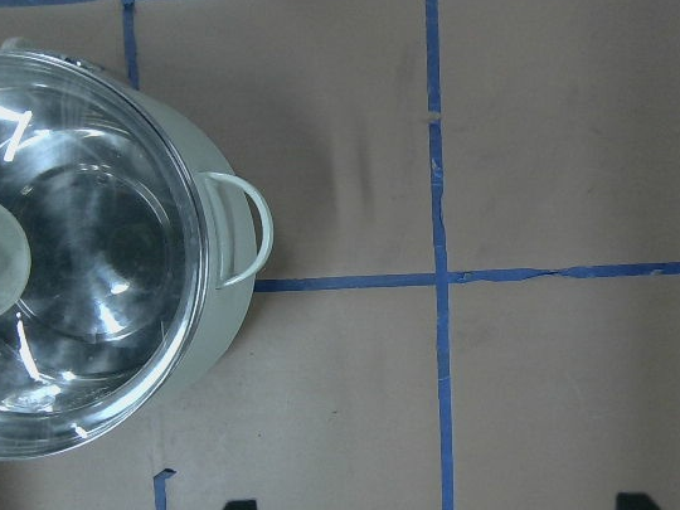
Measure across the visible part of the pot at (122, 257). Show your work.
Physical size ~ 19.7 cm
Edges: (127, 87), (127, 416)
Size in pixels = 416 - 87 = 329 px
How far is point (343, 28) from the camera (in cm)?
46.1
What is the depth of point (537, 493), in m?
0.493
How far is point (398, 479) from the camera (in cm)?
49.2
